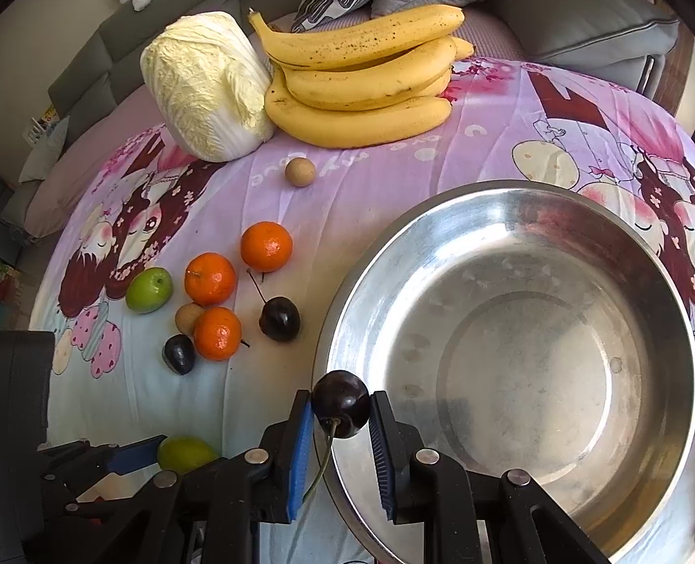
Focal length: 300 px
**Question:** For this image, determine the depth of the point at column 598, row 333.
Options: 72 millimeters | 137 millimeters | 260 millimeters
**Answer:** 137 millimeters

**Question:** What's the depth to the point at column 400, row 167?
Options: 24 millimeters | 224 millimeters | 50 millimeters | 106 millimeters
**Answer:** 224 millimeters

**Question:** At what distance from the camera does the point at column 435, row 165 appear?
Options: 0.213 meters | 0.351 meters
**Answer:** 0.213 meters

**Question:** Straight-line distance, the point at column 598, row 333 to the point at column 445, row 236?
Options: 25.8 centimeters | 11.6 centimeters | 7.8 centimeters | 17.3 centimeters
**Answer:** 11.6 centimeters

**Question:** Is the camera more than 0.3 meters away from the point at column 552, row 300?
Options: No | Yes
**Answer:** No

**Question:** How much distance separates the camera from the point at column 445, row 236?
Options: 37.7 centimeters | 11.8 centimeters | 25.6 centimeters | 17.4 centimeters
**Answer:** 17.4 centimeters

